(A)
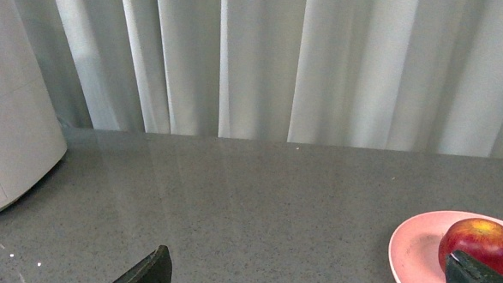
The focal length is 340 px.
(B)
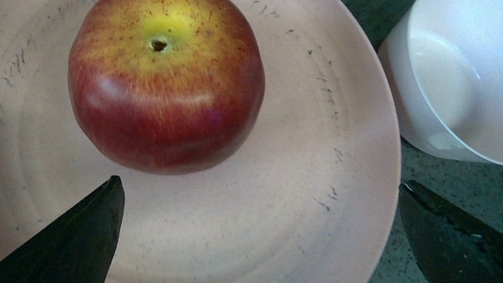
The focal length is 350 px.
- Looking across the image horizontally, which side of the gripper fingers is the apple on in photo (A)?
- right
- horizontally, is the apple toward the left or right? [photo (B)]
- left
